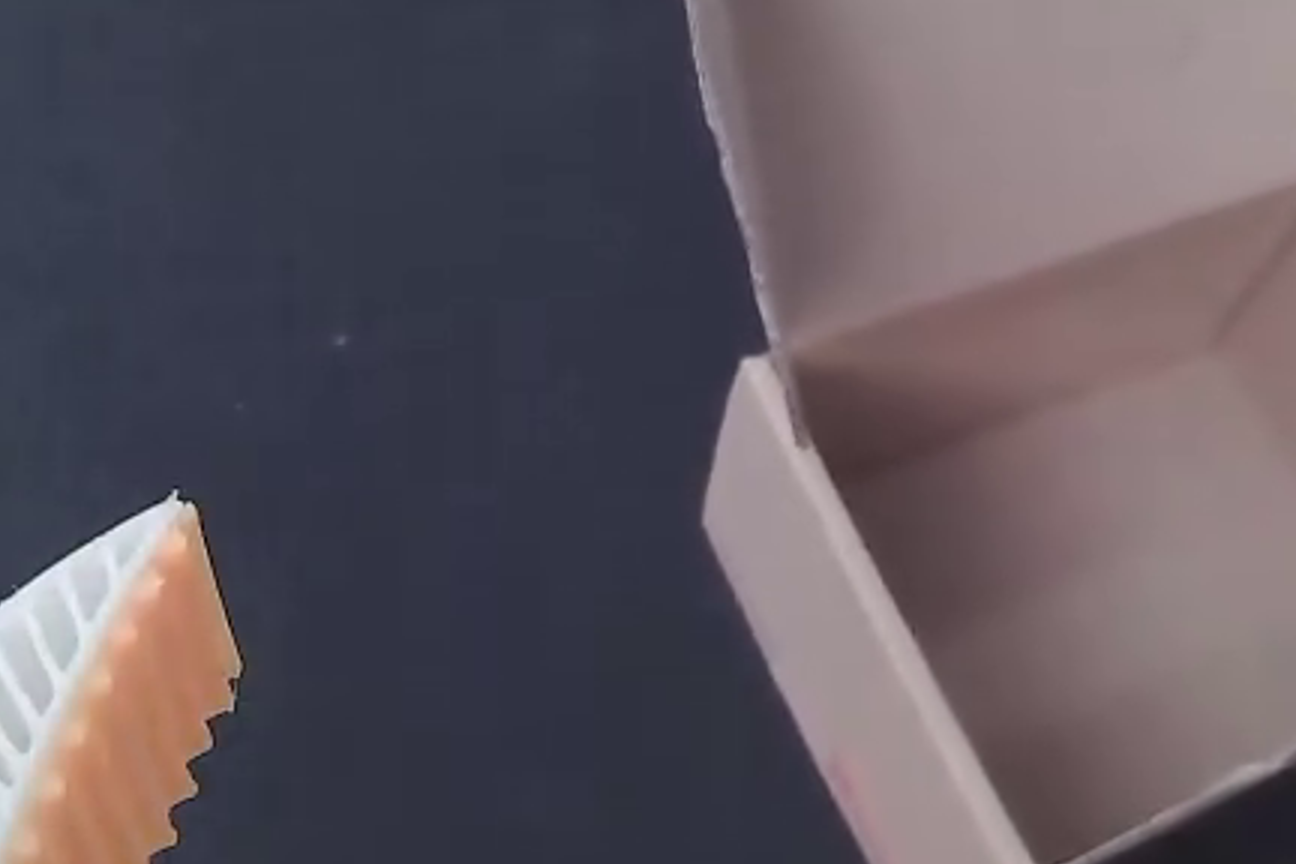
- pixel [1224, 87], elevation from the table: 11.8 cm
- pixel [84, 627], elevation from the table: 28.2 cm
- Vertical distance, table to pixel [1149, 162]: 10.7 cm
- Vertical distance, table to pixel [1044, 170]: 11.1 cm
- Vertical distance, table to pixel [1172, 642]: 0.0 cm
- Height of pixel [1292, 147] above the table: 10.4 cm
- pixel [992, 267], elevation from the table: 9.7 cm
